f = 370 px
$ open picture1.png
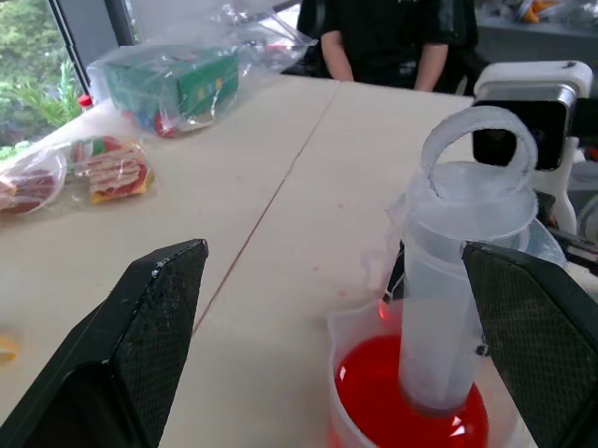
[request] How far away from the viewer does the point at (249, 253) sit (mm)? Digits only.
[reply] 367
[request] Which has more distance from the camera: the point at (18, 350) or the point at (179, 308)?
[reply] point at (18, 350)
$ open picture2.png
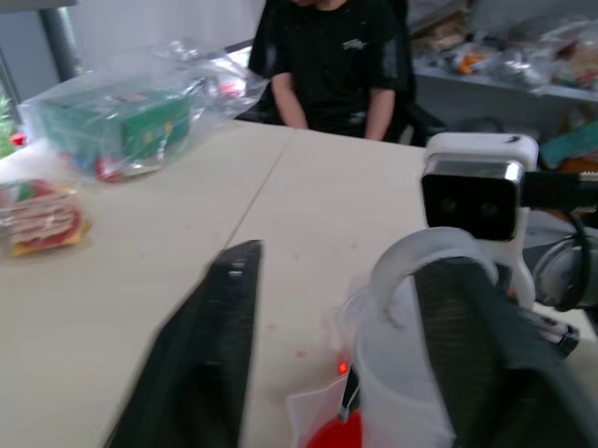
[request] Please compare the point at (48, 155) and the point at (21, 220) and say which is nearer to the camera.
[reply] point at (21, 220)
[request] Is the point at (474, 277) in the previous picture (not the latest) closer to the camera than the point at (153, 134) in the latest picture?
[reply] yes
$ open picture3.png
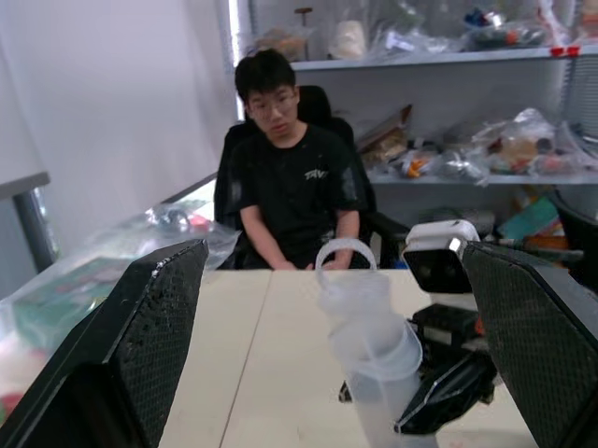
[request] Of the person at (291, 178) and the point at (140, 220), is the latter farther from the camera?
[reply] no
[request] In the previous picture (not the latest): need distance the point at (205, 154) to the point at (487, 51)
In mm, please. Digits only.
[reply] 1263
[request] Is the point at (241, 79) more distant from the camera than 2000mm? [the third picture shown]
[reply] no
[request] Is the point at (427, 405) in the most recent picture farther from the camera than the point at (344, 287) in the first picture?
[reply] no
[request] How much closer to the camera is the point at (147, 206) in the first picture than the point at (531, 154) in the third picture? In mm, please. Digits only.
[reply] 993
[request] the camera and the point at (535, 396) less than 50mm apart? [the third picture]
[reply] no
